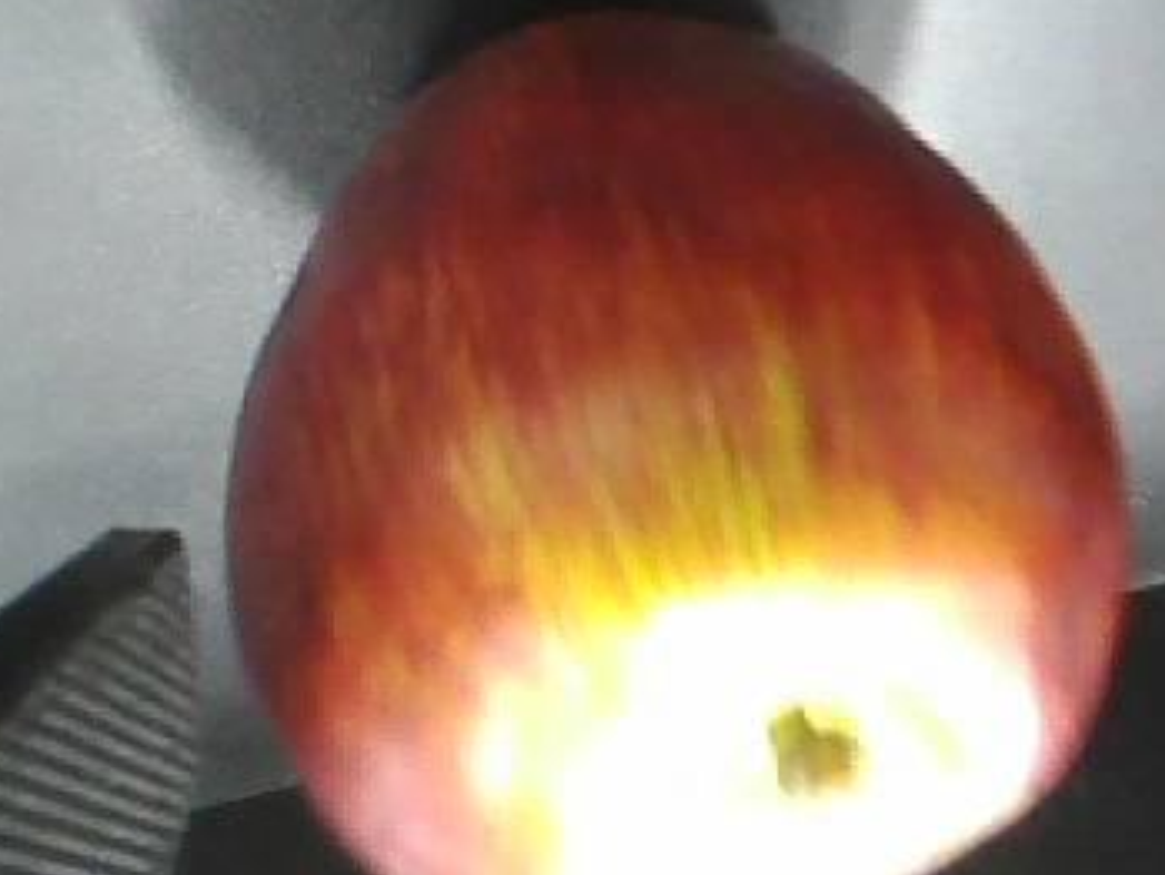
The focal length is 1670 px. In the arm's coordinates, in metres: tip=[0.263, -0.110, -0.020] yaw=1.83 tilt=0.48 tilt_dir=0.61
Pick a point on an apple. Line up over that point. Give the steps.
Apple: pixel (675, 482)
Going straight down, the gripper lands at: (720, 672)
Offset right in the picture ≈ -0.002 m
Offset up in the picture ≈ 0.018 m
Picture right, in the arm's axes = (cos(yaw), sin(yaw)) = (cos(1.83), sin(1.83)) = (-0.256, 0.967)
Picture up, in the arm's axes = (-sin(yaw), cos(yaw)) = (-0.967, -0.256)
Move = offset right × picture right + offset up × picture up = -0.002 × (-0.256, 0.967) + 0.018 × (-0.967, -0.256) = (-0.017, -0.007) m
New position = tip + move = (0.263, -0.110) + (-0.017, -0.007) = (0.246, -0.117) m
Length of the move = √((-0.017)² + (-0.007)²) = 0.018 m
Lined up before moving (within 0.02 m)? 0.018 < 0.02, so yes
